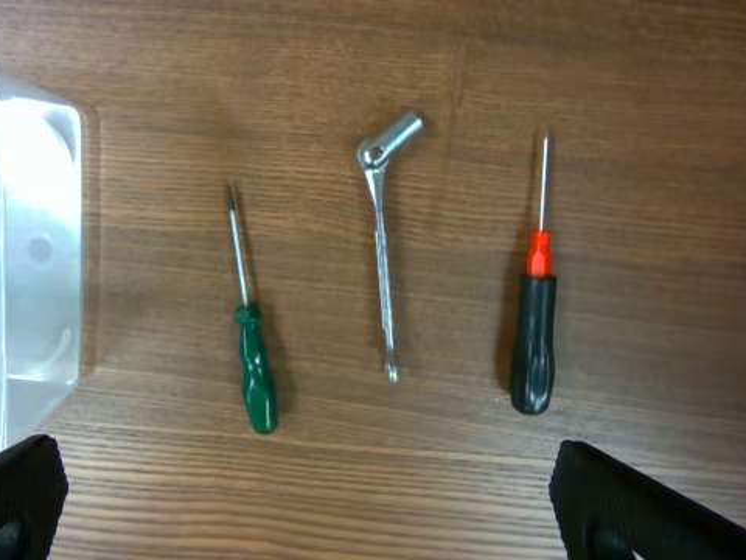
### Relative to the gripper's current aim, how far over and up or down is the small metal socket wrench? (Unit: millimeters)
34 millimetres right, 24 millimetres up

### Does the green screwdriver at (x=257, y=383) lie left or right of the jaws?
Left

### Looking at the image, how far left or right of the fingertips is the red-and-black screwdriver at (x=533, y=364)? (Unit: millimeters)
117 millimetres right

